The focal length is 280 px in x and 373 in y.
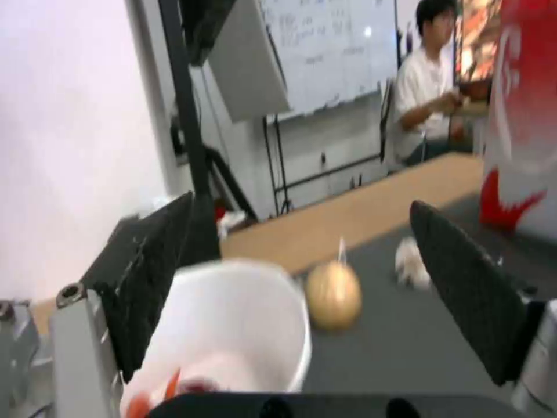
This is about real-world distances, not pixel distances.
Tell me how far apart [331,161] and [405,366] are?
3.06 metres

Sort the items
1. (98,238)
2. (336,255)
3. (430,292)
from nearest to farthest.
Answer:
1. (430,292)
2. (336,255)
3. (98,238)

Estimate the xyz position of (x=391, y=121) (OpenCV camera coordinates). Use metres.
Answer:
(0.844, -0.499, 2.090)

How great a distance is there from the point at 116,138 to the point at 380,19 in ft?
10.29

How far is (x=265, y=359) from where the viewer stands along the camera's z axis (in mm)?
301

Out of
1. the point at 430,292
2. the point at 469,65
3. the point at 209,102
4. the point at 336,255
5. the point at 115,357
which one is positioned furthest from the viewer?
the point at 209,102

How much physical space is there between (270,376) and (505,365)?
0.25m

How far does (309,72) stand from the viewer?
9.462 feet

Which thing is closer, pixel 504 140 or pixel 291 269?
pixel 504 140

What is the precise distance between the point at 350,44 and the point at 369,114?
25.91 inches

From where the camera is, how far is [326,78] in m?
2.96

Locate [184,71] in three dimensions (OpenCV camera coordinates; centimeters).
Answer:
(-24.3, -27.4, 73.9)

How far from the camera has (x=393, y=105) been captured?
6.800 ft

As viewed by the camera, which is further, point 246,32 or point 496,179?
point 246,32

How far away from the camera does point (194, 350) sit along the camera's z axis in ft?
1.13

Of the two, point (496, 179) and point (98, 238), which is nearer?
point (496, 179)

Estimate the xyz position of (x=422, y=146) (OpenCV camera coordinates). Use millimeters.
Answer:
(980, -328, 1917)

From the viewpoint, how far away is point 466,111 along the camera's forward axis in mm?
1424

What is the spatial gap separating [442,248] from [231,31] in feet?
5.40

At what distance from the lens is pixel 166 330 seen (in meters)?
0.34

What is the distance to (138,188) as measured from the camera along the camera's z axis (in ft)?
2.21

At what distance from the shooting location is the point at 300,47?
9.212 ft

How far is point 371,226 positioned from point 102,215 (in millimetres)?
608
